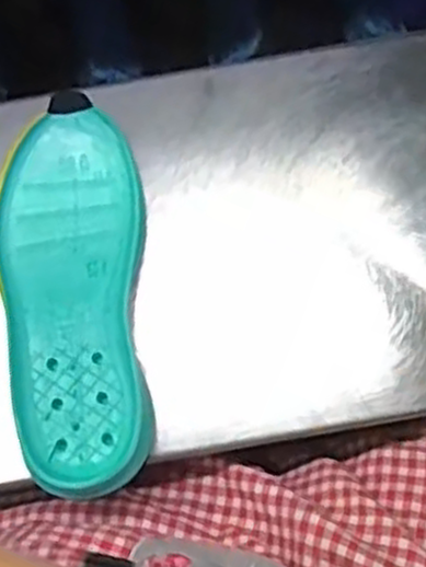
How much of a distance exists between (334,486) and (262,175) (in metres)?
0.19

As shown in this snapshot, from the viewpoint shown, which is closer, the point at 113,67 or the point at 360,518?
the point at 360,518

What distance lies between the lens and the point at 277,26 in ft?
1.93

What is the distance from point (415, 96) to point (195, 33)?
0.17 meters

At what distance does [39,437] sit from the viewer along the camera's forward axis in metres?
0.46

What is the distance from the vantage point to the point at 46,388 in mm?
465

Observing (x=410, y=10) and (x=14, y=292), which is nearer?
(x=14, y=292)

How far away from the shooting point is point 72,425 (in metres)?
0.46

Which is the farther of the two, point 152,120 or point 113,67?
point 113,67

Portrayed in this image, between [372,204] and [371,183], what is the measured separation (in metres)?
0.01

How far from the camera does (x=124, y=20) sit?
60.7 centimetres

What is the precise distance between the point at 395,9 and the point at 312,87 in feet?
0.54

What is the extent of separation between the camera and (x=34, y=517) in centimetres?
50.1

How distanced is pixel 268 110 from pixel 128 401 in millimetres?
202

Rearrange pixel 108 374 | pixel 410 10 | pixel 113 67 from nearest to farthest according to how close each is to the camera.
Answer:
pixel 108 374
pixel 113 67
pixel 410 10

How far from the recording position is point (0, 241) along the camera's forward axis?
1.609 feet

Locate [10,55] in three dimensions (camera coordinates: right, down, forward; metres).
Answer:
(-0.146, -0.164, 0.598)

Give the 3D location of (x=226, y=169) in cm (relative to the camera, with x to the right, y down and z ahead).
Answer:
(0.8, -7.1, 51.7)

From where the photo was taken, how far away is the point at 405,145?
526mm

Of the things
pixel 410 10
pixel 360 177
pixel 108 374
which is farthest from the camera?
pixel 410 10

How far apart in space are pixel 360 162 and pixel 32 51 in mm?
254

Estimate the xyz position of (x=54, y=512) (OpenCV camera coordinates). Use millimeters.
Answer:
(-96, 138, 499)

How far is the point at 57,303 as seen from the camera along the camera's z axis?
479 mm
